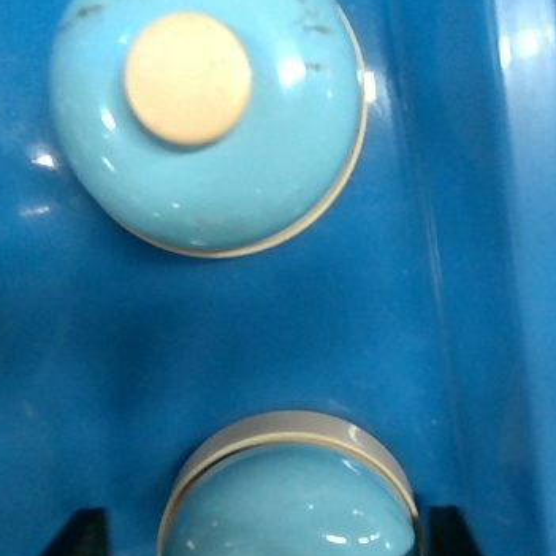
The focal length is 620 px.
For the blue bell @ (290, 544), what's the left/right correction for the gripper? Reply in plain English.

Around 0.007m right.

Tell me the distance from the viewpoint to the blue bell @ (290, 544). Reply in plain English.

I'd say 0.120m.

